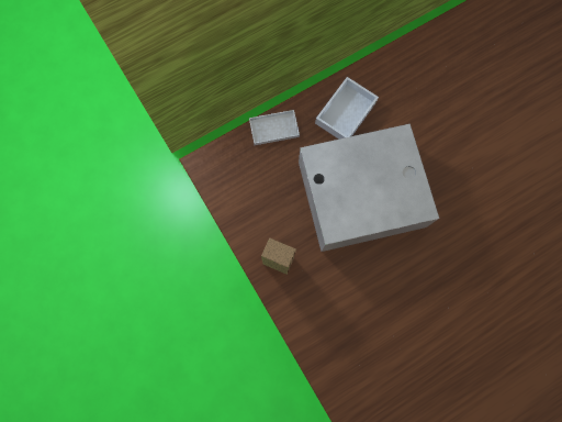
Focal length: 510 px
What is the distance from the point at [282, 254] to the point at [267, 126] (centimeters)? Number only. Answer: 25.3
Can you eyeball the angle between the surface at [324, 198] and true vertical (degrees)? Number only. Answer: 90
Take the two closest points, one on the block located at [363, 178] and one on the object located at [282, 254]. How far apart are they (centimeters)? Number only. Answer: 4.5
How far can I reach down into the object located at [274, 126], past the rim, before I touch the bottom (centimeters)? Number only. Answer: 0.8
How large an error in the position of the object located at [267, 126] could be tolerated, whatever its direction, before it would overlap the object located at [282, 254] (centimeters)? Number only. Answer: 17.8
